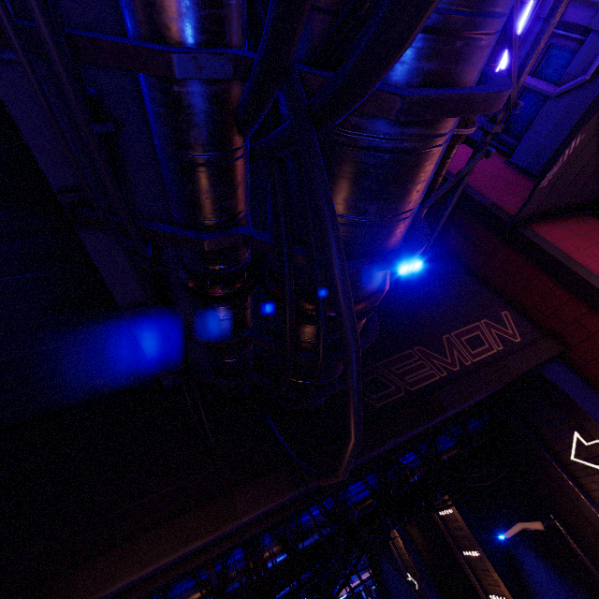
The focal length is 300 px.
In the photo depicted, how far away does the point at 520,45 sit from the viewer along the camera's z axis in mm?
10648

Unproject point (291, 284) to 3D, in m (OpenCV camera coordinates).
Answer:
(-0.09, -0.17, 3.31)

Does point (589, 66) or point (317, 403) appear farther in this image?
point (589, 66)

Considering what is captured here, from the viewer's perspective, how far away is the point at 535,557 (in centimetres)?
1138

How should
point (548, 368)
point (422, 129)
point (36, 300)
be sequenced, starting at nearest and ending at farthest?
1. point (422, 129)
2. point (36, 300)
3. point (548, 368)

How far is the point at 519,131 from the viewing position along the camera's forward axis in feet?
40.3

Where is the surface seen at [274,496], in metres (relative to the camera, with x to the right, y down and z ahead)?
(-0.46, 3.68, 5.59)

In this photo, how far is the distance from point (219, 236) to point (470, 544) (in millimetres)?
18169

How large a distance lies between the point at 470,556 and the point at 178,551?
15566 millimetres

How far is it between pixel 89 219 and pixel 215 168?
1.54m

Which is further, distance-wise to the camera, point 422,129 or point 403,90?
point 422,129

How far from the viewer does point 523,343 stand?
8.73 m

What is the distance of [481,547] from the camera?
506 inches

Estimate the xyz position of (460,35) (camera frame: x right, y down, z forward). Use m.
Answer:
(0.99, -1.64, 1.86)

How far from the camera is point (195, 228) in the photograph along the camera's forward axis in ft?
10.4

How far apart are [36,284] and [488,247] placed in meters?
11.7

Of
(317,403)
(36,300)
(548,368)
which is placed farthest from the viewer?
(548,368)

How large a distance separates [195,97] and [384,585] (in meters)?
38.2

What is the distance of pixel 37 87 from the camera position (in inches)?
54.9

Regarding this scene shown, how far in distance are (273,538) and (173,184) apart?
9521 mm

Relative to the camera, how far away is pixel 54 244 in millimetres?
3865

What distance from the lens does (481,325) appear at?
9109mm

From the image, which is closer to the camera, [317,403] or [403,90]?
[403,90]
